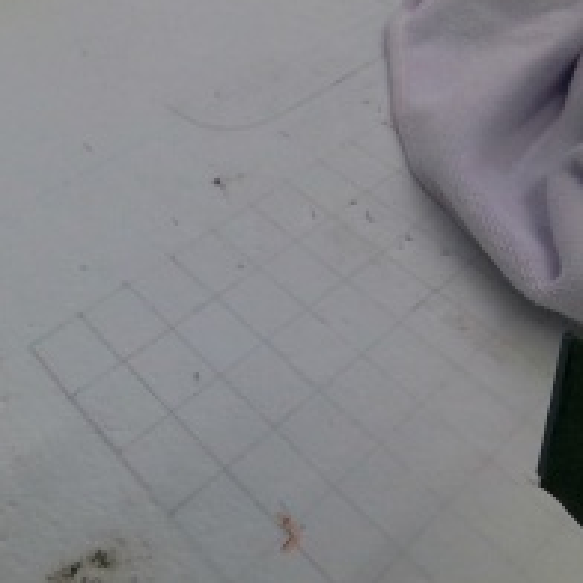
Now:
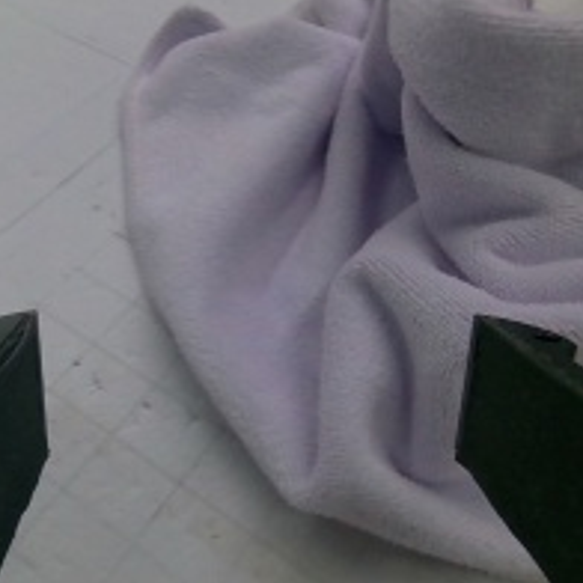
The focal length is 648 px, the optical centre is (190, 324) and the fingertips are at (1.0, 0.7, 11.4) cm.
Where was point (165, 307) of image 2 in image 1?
[430, 170]
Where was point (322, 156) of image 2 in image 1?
[567, 80]
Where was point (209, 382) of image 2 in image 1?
[469, 218]
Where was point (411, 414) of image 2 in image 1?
out of view
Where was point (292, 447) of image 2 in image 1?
[538, 263]
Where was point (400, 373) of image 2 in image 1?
out of view
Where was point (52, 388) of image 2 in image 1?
[335, 216]
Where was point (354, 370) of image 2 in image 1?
[579, 218]
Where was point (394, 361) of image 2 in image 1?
out of view
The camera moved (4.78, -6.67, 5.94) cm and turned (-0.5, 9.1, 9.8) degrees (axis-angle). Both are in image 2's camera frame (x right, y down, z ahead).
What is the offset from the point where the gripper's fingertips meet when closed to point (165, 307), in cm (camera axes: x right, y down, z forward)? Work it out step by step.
Same point in image 1: (430, 170)
Lens distortion: small
With the camera's turn undone = (430, 170) rotated by (0.5, -9.1, -9.8) degrees = (291, 142)
Shift in y = 142 - 307 = -165 px
Pixels from centre = 142 - 324 = -182 px
Depth = (focal length × move down - pixels from centre × move ahead) / shift = (648 × (-6.67) - (-182) × 5.94) / (-165) = (-4322.16 - (-1081.08)) / (-165) = -3241.08 / (-165) = 19.6 cm
Right of the camera = (x - centre x) × depth / focal length = (165 - 190) × 19.6 / 648 = -0.8 cm
Down from the camera = (y - centre y) × depth / focal length = (307 - 324) × 19.6 / 648 = -0.5 cm
From the fingertips = (right, down, depth) - fingertips = (-0.8, -0.5, 19.6) - (1.0, 0.7, 11.4) = (-1.8, -1.2, 8.2) cm
Would closing now pinch that exact spot? no
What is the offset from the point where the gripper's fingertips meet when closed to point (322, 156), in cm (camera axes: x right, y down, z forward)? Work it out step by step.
Same point in image 1: (567, 80)
Lens distortion: small
With the camera's turn undone = (567, 80) rotated by (0.5, -9.1, -9.8) degrees = (398, 42)
Shift in y = 42 - 156 = -114 px
Pixels from centre = 42 - 324 = -282 px
Depth = (focal length × move down - pixels from centre × move ahead) / shift = (648 × (-6.67) - (-282) × 5.94) / (-114) = (-4322.16 - (-1675.08)) / (-114) = -2647.08 / (-114) = 23.2 cm
Right of the camera = (x - centre x) × depth / focal length = (322 - 190) × 23.2 / 648 = 4.7 cm
Down from the camera = (y - centre y) × depth / focal length = (156 - 324) × 23.2 / 648 = -6.0 cm
From the fingertips = (right, down, depth) - fingertips = (4.7, -6.0, 23.2) - (1.0, 0.7, 11.4) = (3.7, -6.7, 11.8) cm
Would closing now pinch that exact spot? no
